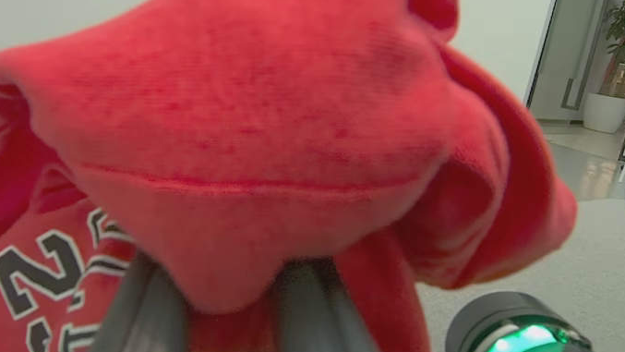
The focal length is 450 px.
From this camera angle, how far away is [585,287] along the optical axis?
0.676 meters

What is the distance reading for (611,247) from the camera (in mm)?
845

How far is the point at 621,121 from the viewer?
16.253ft

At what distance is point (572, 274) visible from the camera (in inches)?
27.74

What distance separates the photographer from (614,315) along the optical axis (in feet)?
2.038

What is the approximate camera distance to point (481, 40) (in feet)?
4.060

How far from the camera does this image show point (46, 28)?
567 millimetres

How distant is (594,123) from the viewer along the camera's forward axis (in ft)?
16.838
